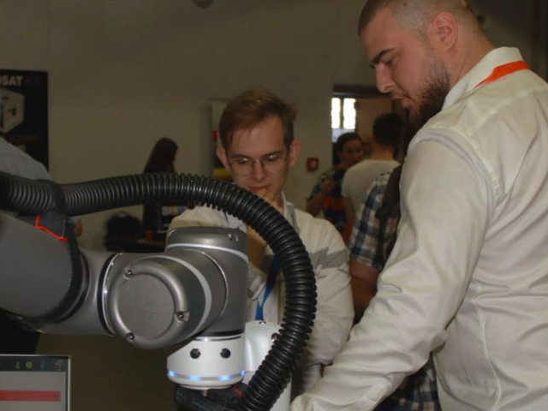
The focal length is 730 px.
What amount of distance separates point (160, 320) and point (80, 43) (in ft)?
21.1

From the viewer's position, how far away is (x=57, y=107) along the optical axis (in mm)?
6508

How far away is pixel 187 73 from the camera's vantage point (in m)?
6.93

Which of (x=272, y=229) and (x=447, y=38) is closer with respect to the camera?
(x=272, y=229)

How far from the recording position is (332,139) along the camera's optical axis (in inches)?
297

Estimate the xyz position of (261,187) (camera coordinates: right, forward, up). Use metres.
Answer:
(-0.03, 1.76, 0.04)

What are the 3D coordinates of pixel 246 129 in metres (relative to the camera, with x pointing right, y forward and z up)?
(-0.07, 1.75, 0.18)

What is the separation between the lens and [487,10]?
7.82 metres

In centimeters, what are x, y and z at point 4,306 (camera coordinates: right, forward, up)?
(-17, 46, -6)

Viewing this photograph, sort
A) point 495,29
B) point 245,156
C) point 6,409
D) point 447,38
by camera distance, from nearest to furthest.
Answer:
point 6,409, point 447,38, point 245,156, point 495,29

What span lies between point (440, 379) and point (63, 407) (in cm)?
67

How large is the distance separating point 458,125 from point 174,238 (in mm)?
667

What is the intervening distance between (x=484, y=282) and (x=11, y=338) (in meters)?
1.85

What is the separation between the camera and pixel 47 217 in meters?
0.54

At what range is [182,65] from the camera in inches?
272

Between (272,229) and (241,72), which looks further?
(241,72)

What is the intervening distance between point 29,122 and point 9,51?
2.14 feet

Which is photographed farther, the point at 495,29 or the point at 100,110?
the point at 495,29

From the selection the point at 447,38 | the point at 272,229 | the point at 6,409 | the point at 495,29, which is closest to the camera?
the point at 272,229

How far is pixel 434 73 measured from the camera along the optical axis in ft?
4.79

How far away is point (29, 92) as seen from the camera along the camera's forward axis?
20.9 feet

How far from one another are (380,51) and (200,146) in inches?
219

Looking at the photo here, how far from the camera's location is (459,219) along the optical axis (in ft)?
3.64
